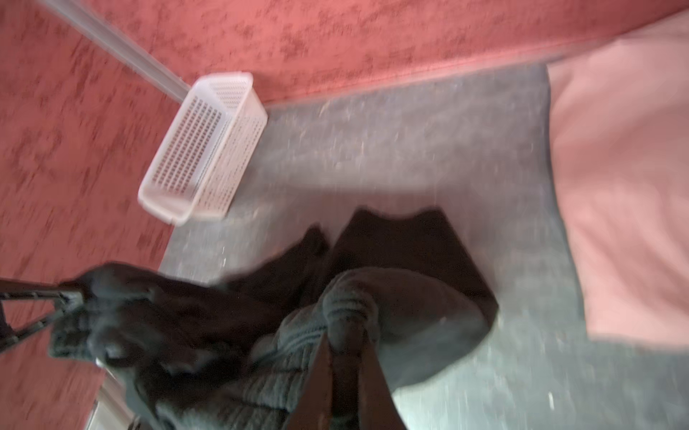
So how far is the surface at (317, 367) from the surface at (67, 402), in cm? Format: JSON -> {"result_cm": 89.9}
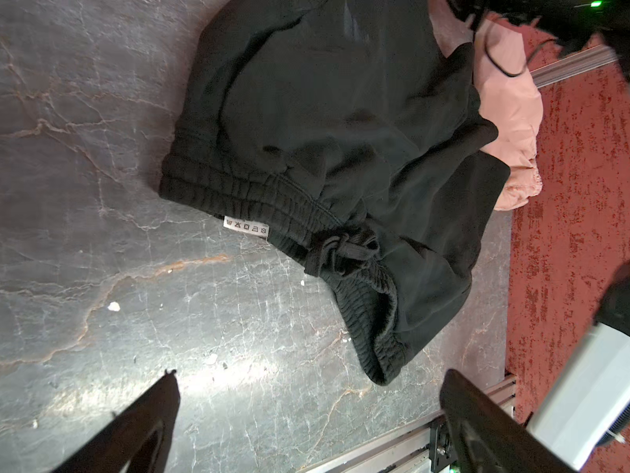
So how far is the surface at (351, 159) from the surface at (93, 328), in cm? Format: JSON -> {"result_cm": 25.4}
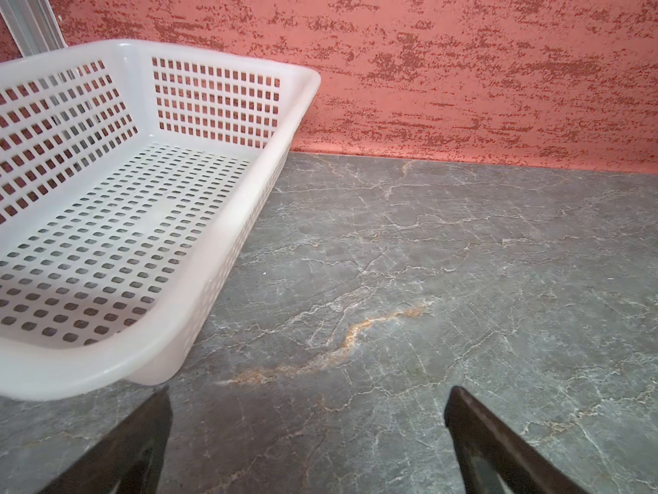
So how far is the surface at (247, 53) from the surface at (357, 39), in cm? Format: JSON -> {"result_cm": 14.2}
